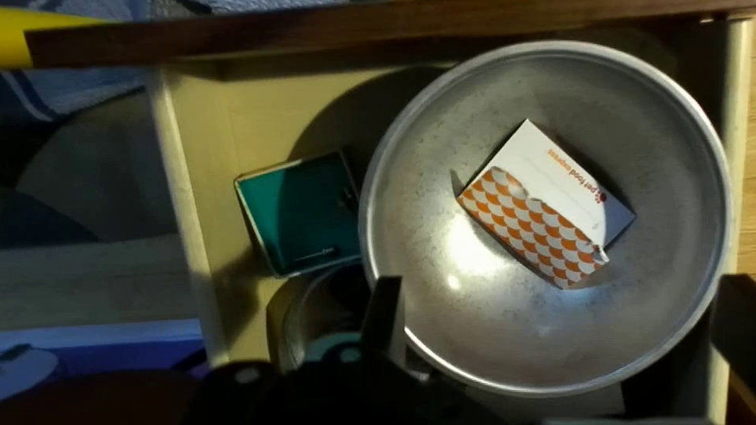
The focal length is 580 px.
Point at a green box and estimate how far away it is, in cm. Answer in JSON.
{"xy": [299, 214], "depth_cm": 37.0}
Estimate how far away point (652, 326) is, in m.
0.334
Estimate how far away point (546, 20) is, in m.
0.244
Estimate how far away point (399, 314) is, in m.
0.140
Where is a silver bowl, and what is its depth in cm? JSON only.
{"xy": [448, 294], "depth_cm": 36.1}
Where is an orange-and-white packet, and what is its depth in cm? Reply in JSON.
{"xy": [541, 206], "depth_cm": 33.4}
